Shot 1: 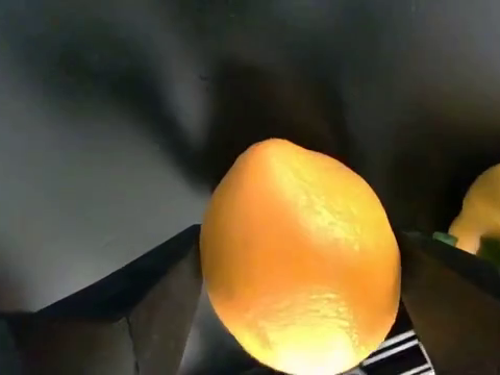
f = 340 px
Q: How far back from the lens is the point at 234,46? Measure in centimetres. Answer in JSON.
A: {"value_cm": 8.8}
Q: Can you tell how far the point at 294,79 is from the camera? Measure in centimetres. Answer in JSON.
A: {"value_cm": 9.6}
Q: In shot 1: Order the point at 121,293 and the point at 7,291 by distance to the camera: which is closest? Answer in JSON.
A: {"value": "point at 121,293"}
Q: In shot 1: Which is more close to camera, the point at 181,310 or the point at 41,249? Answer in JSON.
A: {"value": "point at 181,310"}
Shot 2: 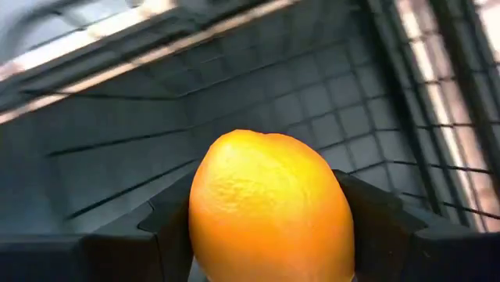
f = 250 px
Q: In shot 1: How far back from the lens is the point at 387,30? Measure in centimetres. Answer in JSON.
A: {"value_cm": 8.9}
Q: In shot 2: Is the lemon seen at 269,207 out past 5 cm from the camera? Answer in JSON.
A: {"value": true}
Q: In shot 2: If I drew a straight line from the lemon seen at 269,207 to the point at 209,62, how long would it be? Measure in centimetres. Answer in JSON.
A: {"value_cm": 17.1}
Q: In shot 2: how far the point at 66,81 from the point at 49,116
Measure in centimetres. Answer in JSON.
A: {"value_cm": 3.7}
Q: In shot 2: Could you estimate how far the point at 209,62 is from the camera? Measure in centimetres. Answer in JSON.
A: {"value_cm": 21.7}
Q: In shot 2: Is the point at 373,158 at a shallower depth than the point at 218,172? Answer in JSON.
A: {"value": false}
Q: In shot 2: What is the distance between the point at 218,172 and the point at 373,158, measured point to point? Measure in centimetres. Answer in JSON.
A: {"value_cm": 17.6}
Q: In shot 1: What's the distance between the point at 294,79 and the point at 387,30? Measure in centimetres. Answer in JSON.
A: {"value_cm": 2.8}
